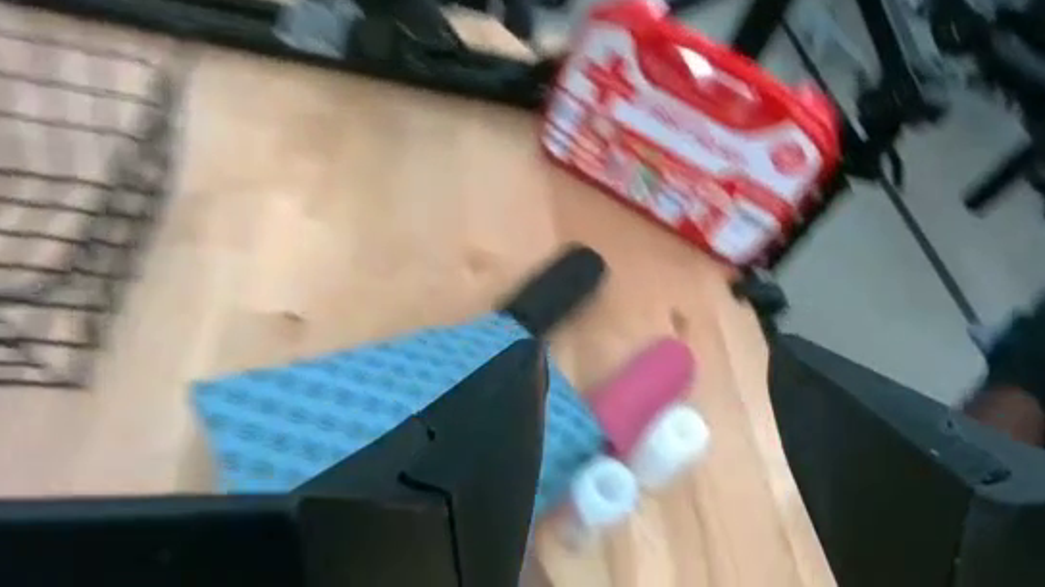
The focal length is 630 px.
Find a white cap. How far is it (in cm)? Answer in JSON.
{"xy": [670, 449], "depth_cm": 38.2}
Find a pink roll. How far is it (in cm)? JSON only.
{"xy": [649, 385], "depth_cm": 43.3}
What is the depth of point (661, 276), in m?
0.563
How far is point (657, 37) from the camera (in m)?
0.509
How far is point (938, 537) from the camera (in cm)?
6.2
